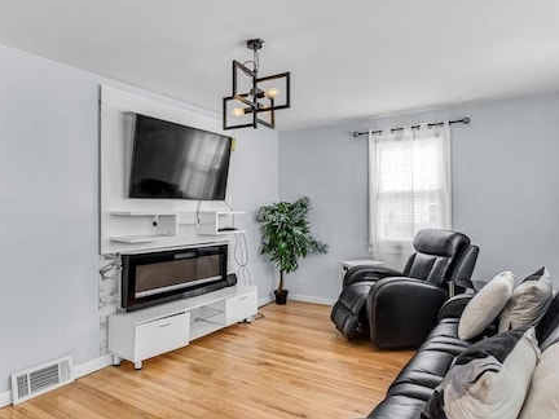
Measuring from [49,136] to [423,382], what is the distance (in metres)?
2.90

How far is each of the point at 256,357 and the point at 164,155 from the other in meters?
1.97

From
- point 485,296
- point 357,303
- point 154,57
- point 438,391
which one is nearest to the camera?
point 438,391

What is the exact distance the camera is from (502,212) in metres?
4.14

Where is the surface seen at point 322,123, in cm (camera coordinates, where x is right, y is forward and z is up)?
(57, 509, 113)

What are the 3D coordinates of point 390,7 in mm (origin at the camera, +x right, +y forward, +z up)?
(615, 2150, 1128)

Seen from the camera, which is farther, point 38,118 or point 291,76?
point 291,76

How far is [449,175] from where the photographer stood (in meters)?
4.33

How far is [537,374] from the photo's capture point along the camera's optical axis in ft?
4.08

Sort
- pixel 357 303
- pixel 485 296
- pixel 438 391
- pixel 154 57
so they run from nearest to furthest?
pixel 438 391 → pixel 485 296 → pixel 154 57 → pixel 357 303

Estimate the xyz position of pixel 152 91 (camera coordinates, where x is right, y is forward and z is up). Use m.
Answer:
(-1.21, 3.67, 1.13)

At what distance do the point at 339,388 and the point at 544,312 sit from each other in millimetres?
1390

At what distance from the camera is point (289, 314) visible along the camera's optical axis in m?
4.75

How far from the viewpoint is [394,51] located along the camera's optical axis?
278 cm

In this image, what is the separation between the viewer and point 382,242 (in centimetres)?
478

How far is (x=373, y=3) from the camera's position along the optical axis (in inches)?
83.0

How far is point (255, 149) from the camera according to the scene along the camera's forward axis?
5.13 m

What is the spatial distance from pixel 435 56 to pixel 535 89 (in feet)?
5.20

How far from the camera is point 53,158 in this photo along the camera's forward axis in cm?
286

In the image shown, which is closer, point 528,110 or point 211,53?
point 211,53

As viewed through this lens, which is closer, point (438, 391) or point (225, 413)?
point (438, 391)

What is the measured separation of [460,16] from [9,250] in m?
3.22

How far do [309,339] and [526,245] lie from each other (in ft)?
7.92
